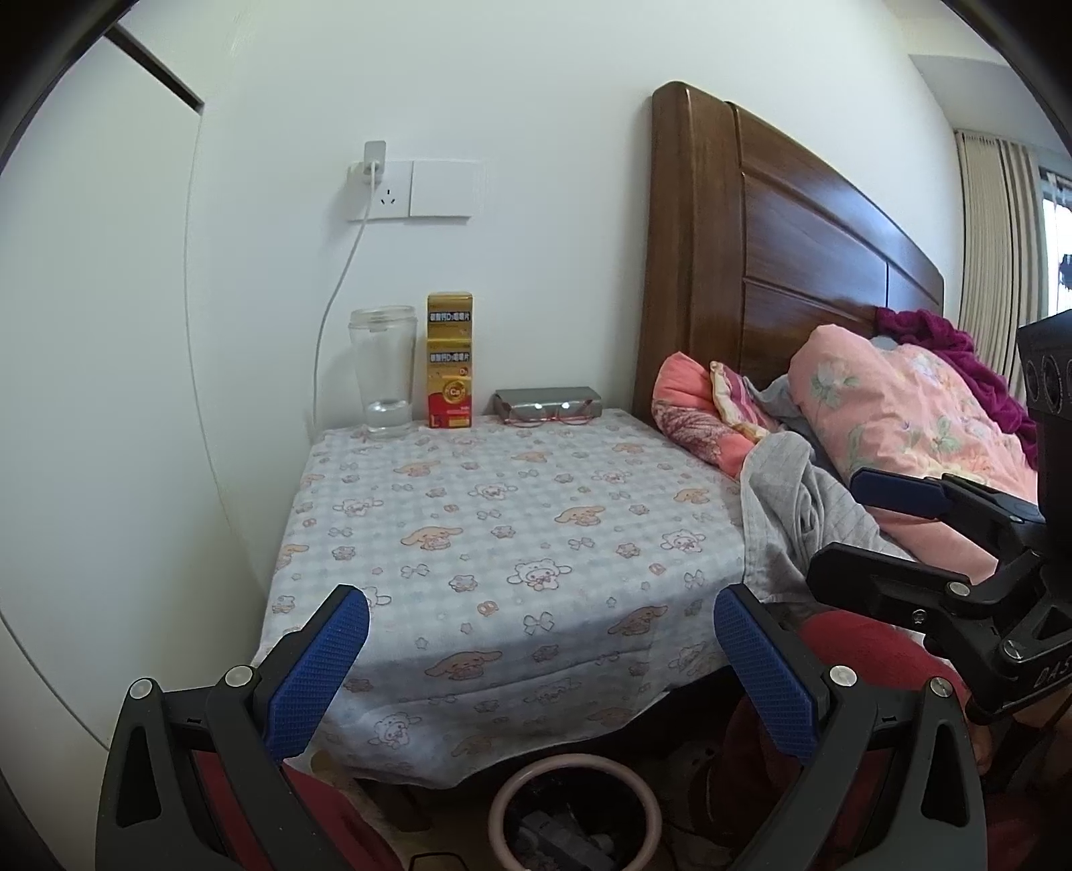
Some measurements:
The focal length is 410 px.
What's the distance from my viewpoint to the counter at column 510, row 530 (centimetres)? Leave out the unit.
33.5
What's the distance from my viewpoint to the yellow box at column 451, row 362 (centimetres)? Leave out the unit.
50.5
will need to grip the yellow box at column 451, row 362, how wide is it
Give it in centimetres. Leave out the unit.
5.8
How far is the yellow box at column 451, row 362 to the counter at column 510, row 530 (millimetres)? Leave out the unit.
264
